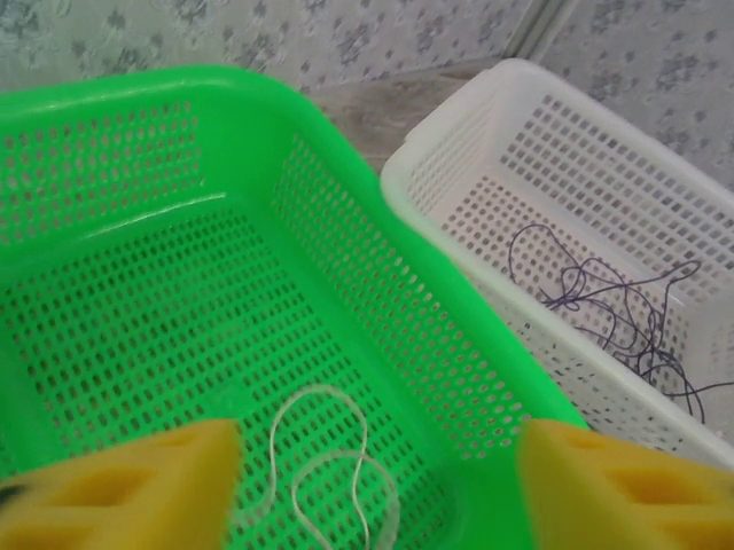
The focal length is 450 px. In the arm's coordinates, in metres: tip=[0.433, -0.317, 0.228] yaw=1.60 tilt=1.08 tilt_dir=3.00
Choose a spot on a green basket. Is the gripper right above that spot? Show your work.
Green basket: pixel (138, 149)
Spot straight below the gripper: (274, 533)
Error right in the picture ≈ -0.123 m
Error up in the picture ≈ 0.214 m
Picture right, in the arm's axes = (cos(yaw), sin(yaw)) = (cos(1.60), sin(1.60)) = (-0.029, 1.000)
Picture up, in the arm's axes = (-sin(yaw), cos(yaw)) = (-1.000, -0.029)
Move = error right × picture right + error up × picture up = -0.123 × (-0.029, 1.000) + 0.214 × (-1.000, -0.029) = (-0.210, -0.129) m
Target = tip + move = (0.433, -0.317) + (-0.210, -0.129) = (0.223, -0.446) m
Distance to move = √((-0.210)² + (-0.129)²) = 0.246 m
Lined up (within 0.02 m)? 0.246 ≥ 0.02, so no
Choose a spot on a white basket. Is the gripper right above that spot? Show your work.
White basket: pixel (596, 172)
Spot straight below the gripper: (274, 533)
Error right in the picture ≈ 0.264 m
Error up in the picture ≈ 0.306 m
Picture right, in the arm's axes = (cos(yaw), sin(yaw)) = (cos(1.60), sin(1.60)) = (-0.029, 1.000)
Picture up, in the arm's axes = (-sin(yaw), cos(yaw)) = (-1.000, -0.029)
Move = error right × picture right + error up × picture up = 0.264 × (-0.029, 1.000) + 0.306 × (-1.000, -0.029) = (-0.314, 0.255) m
Target = tip + move = (0.433, -0.317) + (-0.314, 0.255) = (0.119, -0.062) m
Distance to move = √((-0.314)² + 0.255²) = 0.405 m
Lined up (within 0.02 m)? 0.405 ≥ 0.02, so no
